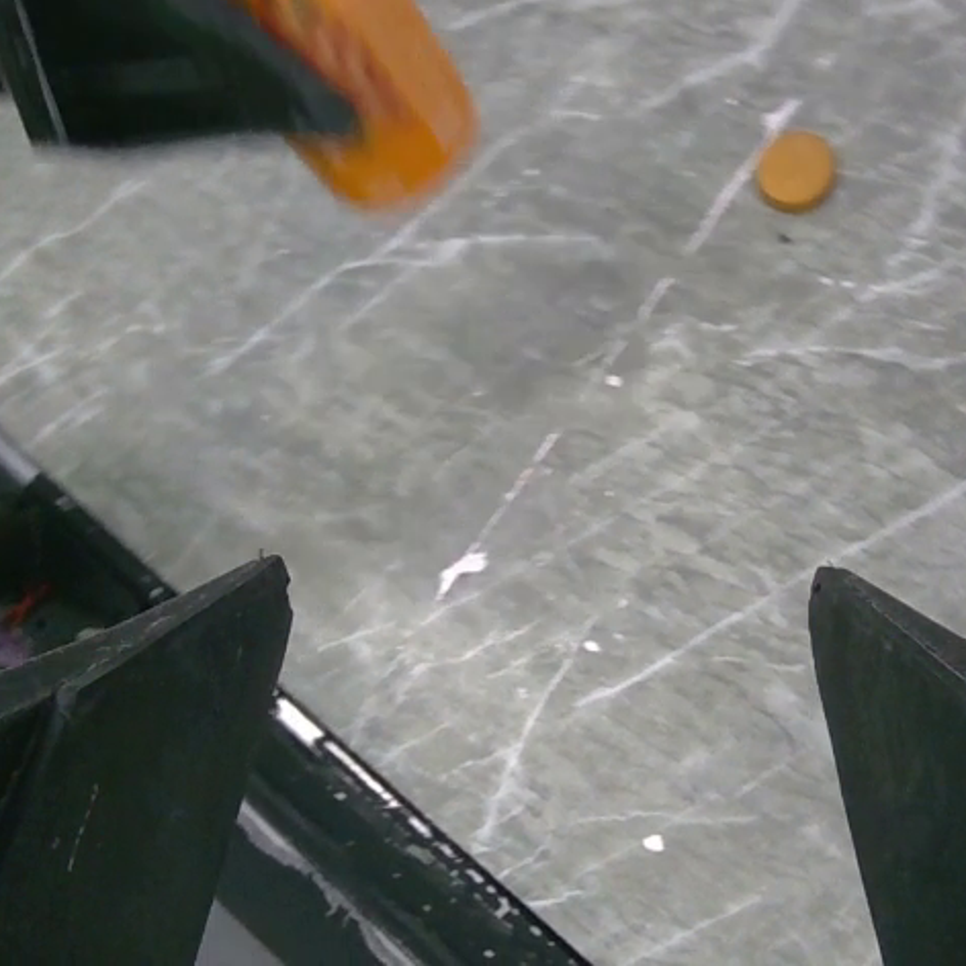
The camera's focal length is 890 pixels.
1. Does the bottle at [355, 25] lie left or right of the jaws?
Left
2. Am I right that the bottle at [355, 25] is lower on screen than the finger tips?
No
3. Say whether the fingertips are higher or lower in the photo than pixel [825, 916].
Higher
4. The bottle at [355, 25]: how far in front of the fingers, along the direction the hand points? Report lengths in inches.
Approx. 7.3 inches
